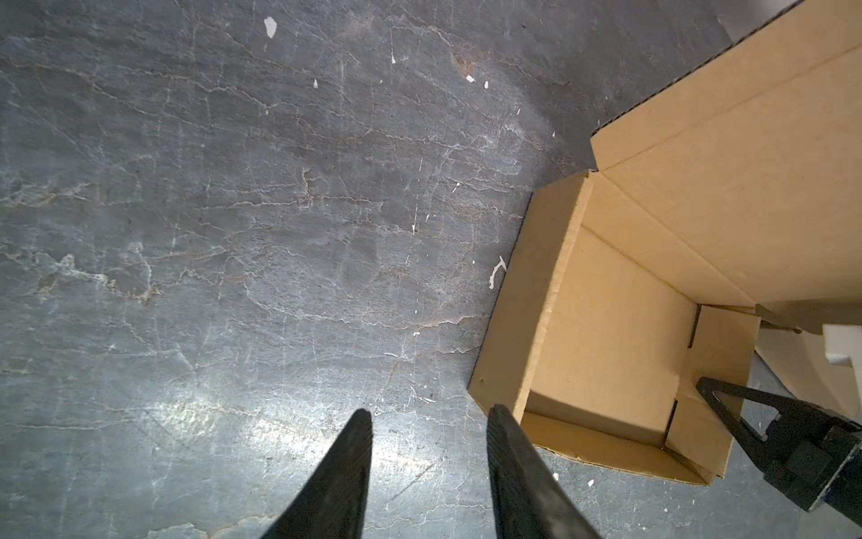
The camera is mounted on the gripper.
[request] side-to-side offset of the box at (714, 223) from fingertips
Answer in a sentence.
[reply] Centering the tool tip on the box at (714, 223) calls for a sideways translation of 18.9 centimeters to the right.
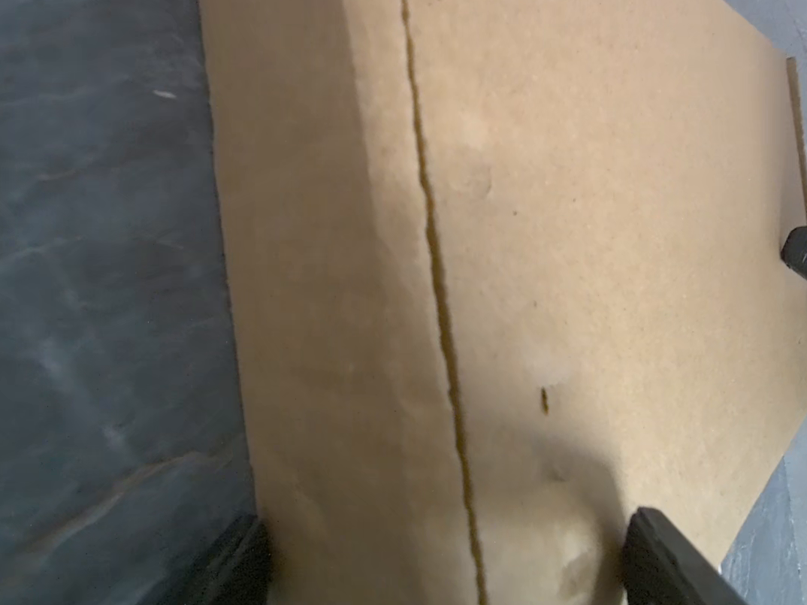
[request] side-to-side offset of the brown box at (510, 183) from fingertips
Answer in a sentence.
[reply] Centering the tool tip on the brown box at (510, 183) calls for a sideways translation of 1.2 centimeters to the right.
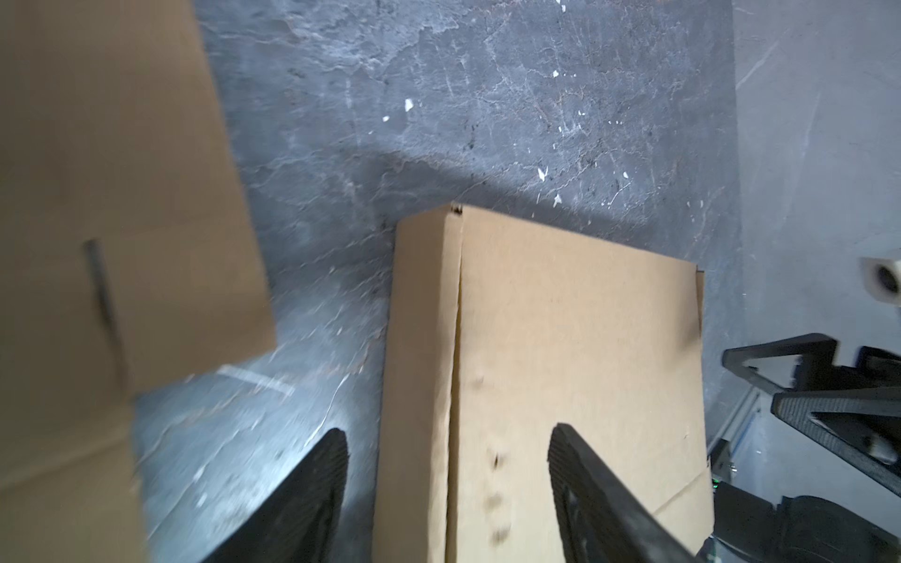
[request] side-to-side offset of the box at (545, 325) from fingertips
Answer in a sentence.
[reply] Centering the tool tip on the box at (545, 325) calls for a sideways translation of 4.9 centimeters to the right.
